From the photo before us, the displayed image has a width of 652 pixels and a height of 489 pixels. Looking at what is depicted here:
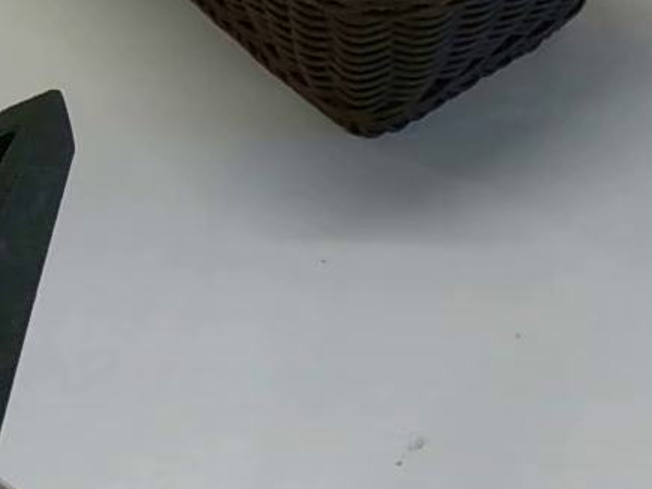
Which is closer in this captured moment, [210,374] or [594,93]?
[210,374]

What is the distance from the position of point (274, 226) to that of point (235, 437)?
84mm

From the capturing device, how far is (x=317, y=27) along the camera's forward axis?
338 millimetres

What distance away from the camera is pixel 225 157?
36.8cm

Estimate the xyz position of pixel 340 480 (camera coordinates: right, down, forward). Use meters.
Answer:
(0.004, 0.067, 0.282)

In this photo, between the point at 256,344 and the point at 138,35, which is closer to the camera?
the point at 256,344

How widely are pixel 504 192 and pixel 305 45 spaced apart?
92mm

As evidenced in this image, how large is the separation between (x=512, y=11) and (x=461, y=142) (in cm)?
5.4

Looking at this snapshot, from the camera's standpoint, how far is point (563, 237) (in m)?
0.341

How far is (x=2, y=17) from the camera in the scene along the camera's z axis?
0.426 meters

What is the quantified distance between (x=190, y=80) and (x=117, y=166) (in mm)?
56

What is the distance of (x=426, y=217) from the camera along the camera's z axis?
34.8 cm

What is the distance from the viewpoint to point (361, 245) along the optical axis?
339 millimetres

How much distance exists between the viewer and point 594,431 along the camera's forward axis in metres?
0.291

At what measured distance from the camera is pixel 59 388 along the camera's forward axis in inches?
11.90

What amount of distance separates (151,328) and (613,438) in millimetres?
147

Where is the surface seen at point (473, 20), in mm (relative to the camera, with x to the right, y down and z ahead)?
(52, -80, 337)

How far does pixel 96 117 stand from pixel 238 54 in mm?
67

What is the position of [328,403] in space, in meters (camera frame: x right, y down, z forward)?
(0.001, 0.047, 0.299)

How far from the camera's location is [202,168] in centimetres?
36.4
